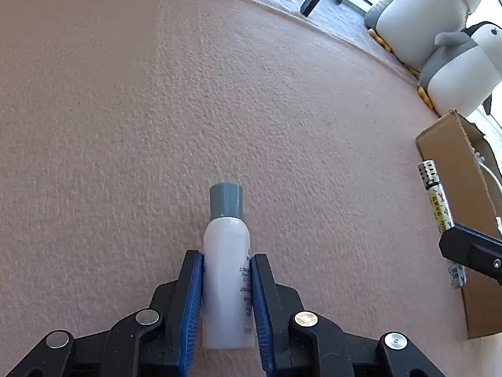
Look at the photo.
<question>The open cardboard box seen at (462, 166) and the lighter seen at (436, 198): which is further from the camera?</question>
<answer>The open cardboard box lies farther out.</answer>
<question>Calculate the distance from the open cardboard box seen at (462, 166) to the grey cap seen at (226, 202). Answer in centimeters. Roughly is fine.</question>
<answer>My estimate is 28 cm.</answer>
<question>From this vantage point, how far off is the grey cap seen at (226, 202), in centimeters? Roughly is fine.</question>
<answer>Somewhere near 13 cm.</answer>
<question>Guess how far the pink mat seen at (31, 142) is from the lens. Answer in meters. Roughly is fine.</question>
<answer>It's about 0.12 m away.</answer>
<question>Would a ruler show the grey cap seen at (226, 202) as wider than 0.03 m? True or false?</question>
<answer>false</answer>
